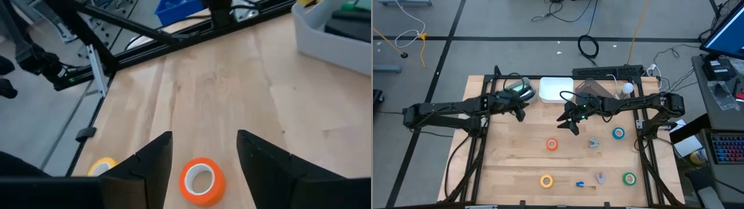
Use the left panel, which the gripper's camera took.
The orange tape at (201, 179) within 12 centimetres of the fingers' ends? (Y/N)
N

